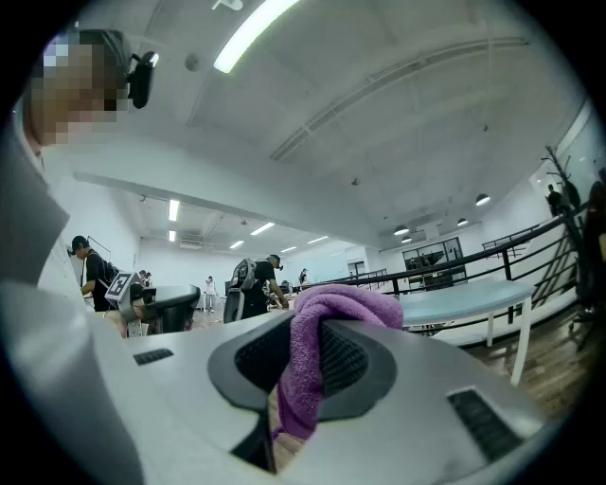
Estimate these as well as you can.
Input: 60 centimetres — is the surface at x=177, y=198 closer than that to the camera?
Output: No
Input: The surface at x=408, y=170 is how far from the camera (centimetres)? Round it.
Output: 284 centimetres
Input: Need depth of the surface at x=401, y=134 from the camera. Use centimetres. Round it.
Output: 203 centimetres
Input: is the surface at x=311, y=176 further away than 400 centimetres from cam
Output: No
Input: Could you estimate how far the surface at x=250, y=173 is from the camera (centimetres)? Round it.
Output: 204 centimetres
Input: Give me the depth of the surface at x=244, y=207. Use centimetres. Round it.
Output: 190 centimetres
